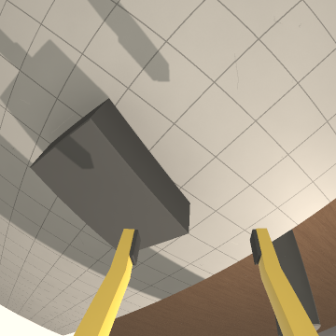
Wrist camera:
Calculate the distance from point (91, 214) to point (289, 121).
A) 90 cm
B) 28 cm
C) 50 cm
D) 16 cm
D

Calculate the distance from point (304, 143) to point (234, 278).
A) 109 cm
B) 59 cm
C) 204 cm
C

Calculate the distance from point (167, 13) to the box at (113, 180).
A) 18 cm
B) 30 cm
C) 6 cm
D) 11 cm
D

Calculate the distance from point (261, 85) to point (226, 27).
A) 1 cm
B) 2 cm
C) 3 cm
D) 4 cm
D

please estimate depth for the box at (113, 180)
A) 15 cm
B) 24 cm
A

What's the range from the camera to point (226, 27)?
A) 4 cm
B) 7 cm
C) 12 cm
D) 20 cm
C

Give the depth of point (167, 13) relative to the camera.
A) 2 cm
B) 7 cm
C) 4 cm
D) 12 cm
D

